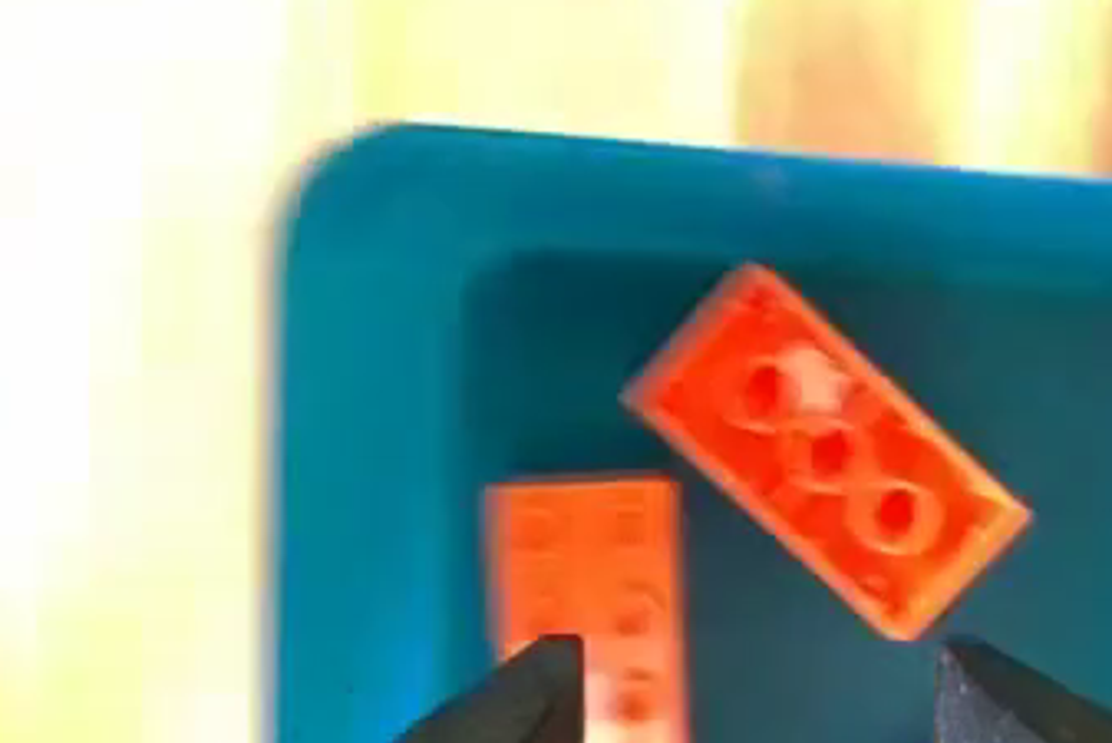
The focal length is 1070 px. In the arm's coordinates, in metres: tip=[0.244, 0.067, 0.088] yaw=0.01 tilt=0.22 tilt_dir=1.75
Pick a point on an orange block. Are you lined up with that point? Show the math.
Orange block: pixel (760, 394)
Where the gripper would land: (750, 536)
Gap right in the picture: about 0.001 m
Gap up in the picture: about 0.028 m
Picture right, in the arm's axes = (cos(yaw), sin(yaw)) = (cos(0.01), sin(0.01)) = (1.000, 0.010)
Picture up, in the arm's axes = (-sin(yaw), cos(yaw)) = (-0.010, 1.000)
Move = gap right * picture right + gap up * picture up = 0.001 * (1.000, 0.010) + 0.028 * (-0.010, 1.000) = (0.001, 0.028) m
New position = tip + move = (0.244, 0.067) + (0.001, 0.028) = (0.245, 0.095) m
Distance to move = sqrt(0.001^2 + 0.028^2) = 0.028 m
Lined up (within 0.02 m)? 0.028 >= 0.02, so no
